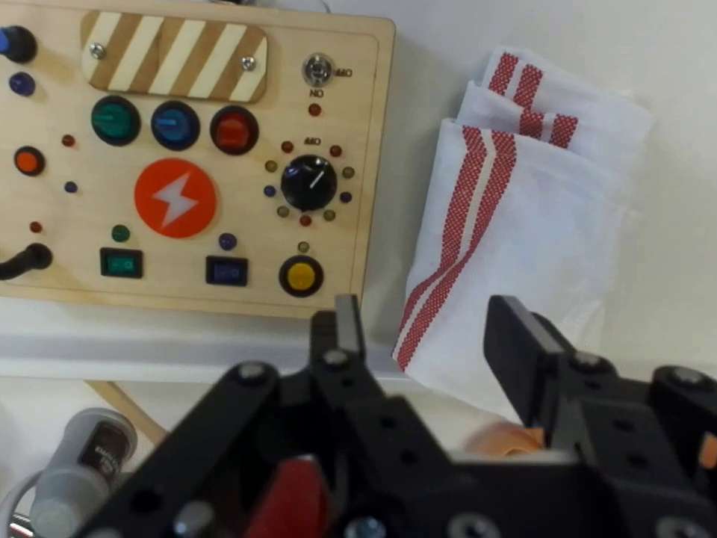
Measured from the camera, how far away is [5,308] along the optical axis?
0.30 m

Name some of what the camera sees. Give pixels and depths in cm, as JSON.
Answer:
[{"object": "orange button", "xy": [28, 161], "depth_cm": 24.9}, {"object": "red-striped folded cloth", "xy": [524, 209], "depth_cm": 25.1}, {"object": "yellow button", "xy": [301, 276], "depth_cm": 27.7}, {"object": "board", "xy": [251, 182], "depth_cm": 26.2}]

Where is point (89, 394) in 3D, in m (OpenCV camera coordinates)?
(-0.167, 0.078, 0.329)

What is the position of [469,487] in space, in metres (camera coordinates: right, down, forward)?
(0.016, 0.032, 0.081)

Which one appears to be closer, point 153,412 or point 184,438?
point 184,438

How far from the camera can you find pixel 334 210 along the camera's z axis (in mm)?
268

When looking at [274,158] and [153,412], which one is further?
[153,412]

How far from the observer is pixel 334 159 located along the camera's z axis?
260 millimetres

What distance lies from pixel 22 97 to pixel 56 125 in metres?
0.02

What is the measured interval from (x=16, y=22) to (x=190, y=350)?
0.18 metres

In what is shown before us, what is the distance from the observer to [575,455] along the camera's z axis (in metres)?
0.10

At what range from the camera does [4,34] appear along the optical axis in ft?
0.71

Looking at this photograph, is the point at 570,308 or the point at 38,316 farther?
the point at 38,316

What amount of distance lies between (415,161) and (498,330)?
0.15 m

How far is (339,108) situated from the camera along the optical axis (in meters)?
0.25

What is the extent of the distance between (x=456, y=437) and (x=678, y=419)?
24.6 cm

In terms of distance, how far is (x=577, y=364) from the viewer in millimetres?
129

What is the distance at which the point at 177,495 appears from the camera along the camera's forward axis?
84mm
